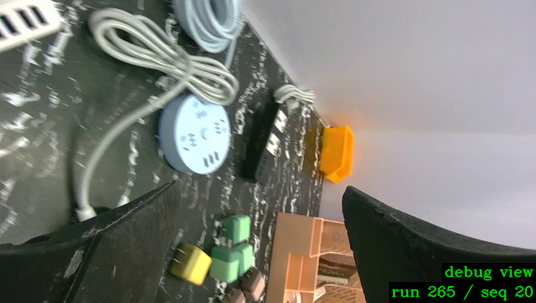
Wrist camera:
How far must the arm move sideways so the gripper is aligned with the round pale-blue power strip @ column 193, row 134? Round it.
Looks like 0.09 m left.
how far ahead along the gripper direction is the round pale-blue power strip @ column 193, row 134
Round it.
Still 0.16 m.
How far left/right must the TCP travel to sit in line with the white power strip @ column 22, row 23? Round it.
About 0.19 m left.
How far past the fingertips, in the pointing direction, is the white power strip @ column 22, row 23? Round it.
Roughly 0.13 m.
